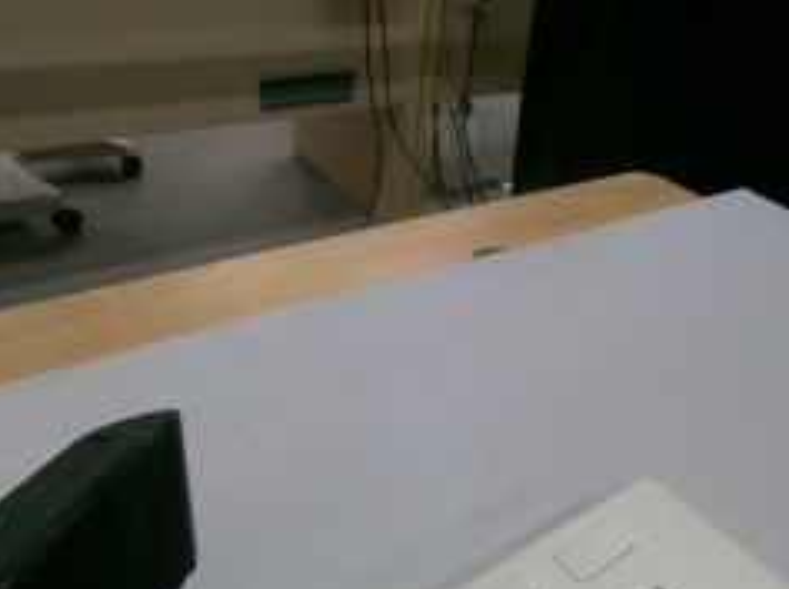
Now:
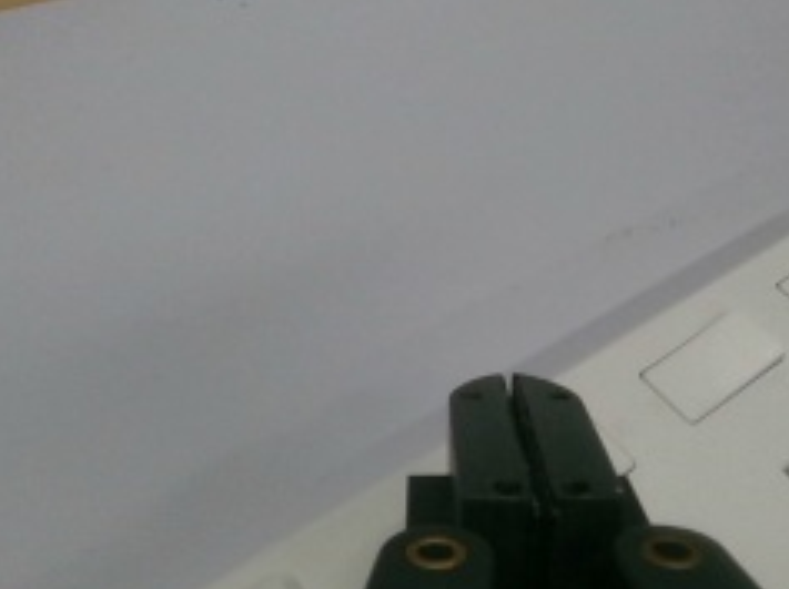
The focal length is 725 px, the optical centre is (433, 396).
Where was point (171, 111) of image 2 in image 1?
[187, 432]
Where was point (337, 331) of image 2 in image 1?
[285, 587]
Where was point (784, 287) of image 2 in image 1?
[558, 558]
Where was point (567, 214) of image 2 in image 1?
[445, 500]
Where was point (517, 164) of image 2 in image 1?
[415, 464]
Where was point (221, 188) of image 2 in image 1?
[217, 487]
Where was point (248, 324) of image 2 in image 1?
[227, 583]
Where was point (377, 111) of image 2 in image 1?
[324, 428]
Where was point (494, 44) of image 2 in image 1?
[409, 374]
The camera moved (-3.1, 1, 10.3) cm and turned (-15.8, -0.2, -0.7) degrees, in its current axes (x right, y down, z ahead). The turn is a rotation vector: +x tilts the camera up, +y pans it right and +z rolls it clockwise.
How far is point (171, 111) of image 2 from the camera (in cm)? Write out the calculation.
Match in image 1: (187, 432)
Lens distortion: small
Corrected for the turn = (187, 432) rotated by (15.8, 0.2, 0.7) degrees = (184, 226)
Disparity in y = 226 − 111 = 115 px
Pixels from centre = 226 − 396 = -170 px
Depth = (focal length × move down − pixels from centre × move ahead) ÷ disparity = (725 × 1 − (-170) × 10.3) ÷ 115 = (725 − (-1751)) ÷ 115 = 2476 ÷ 115 = 21.5 cm
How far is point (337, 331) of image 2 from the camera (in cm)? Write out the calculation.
Match in image 1: (285, 587)
Lens distortion: small
Corrected for the turn = (285, 587) rotated by (15.8, 0.2, 0.7) degrees = (291, 381)
Disparity in y = 381 − 331 = 50 px
Pixels from centre = 381 − 396 = -15 px
Depth = (focal length × move down − pixels from centre × move ahead) ÷ disparity = (725 × 1 − (-15) × 10.3) ÷ 50 = (725 − (-154.5)) ÷ 50 = 879.5 ÷ 50 = 17.6 cm
